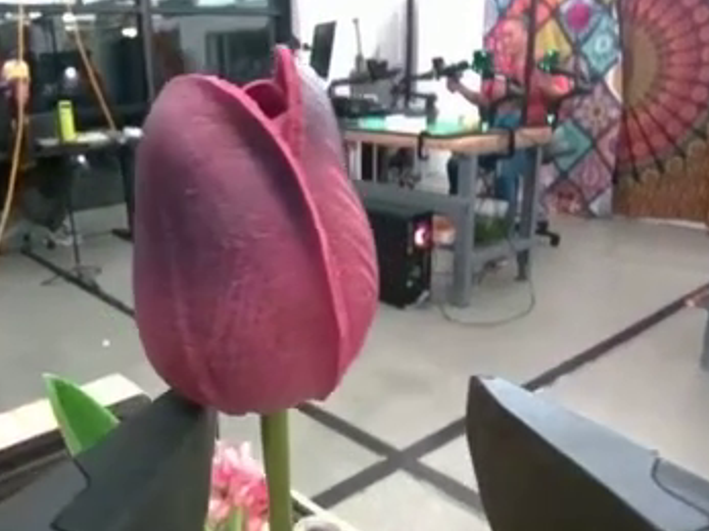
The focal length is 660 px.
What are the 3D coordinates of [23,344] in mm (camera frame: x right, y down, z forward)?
(-1610, 380, 3084)

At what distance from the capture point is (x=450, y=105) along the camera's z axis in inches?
154.91

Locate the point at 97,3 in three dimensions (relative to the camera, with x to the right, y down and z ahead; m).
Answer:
(-1.866, -1.901, 4.728)

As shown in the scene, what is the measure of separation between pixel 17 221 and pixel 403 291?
9.644 feet

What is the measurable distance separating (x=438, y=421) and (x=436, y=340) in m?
0.746

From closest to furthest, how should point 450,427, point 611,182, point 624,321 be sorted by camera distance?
point 450,427
point 624,321
point 611,182

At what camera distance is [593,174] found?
5.137m

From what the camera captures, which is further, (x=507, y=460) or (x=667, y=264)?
(x=667, y=264)

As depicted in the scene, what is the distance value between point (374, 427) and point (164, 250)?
7.706 feet

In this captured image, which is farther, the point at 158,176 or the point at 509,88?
the point at 509,88

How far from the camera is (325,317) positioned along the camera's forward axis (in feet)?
0.310

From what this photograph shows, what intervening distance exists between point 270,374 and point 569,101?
537.8 cm

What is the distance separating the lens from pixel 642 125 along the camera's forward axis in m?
4.925

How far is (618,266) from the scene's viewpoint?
411.3cm

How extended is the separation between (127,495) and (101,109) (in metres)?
5.171

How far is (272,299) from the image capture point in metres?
0.092

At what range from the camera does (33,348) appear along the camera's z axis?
302.9 cm

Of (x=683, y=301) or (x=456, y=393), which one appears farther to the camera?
(x=683, y=301)

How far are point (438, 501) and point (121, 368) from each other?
5.132ft

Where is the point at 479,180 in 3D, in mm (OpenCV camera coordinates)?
(646, -444, 3601)

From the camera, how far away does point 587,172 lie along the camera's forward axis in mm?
5153

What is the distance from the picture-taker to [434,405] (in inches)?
99.10

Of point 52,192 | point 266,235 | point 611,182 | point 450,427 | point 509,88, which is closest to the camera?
point 266,235
